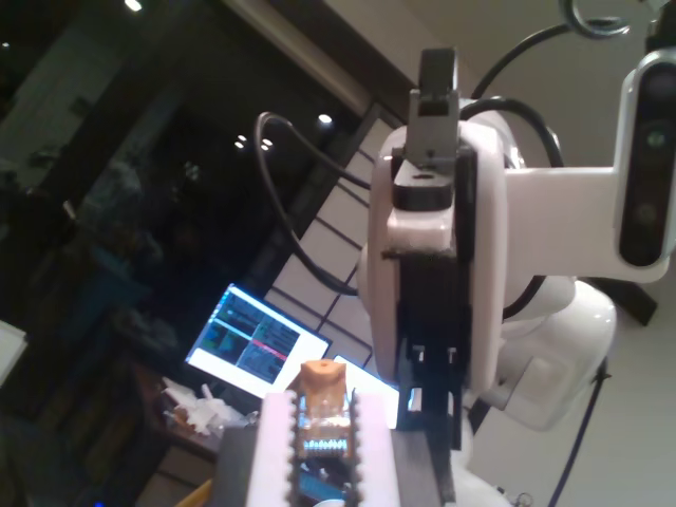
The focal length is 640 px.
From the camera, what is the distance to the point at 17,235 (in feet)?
9.56

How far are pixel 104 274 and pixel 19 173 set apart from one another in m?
0.61

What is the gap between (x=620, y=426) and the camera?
3.02 m

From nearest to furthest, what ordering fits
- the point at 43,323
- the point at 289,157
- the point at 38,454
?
the point at 38,454
the point at 43,323
the point at 289,157

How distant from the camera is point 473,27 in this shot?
108.08 inches

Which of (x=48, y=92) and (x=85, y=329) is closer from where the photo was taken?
(x=85, y=329)

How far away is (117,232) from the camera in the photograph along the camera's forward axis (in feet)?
10.05

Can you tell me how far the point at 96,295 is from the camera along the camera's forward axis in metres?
2.85

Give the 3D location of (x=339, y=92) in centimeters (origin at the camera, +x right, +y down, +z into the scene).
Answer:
(0.1, -83.9, 326.5)

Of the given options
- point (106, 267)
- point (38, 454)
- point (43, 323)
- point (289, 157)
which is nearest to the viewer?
point (38, 454)

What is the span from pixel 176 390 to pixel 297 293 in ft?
3.44

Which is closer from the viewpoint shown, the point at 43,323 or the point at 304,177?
the point at 43,323

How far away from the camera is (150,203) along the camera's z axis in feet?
10.33

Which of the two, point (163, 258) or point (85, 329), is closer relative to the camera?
point (85, 329)

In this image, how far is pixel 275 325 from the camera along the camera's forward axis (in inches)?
103.71

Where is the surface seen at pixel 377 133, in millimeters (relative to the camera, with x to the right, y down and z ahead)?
(196, -637, 3291)

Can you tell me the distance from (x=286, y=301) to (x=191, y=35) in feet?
4.58

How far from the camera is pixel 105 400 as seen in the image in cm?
243.2

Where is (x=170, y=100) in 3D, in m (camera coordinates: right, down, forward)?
(-0.834, -0.779, 3.203)

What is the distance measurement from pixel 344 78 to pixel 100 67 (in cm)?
118.0

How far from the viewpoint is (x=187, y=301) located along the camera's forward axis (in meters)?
3.12

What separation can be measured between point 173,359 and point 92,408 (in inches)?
14.04

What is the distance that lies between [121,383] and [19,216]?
109.8 cm
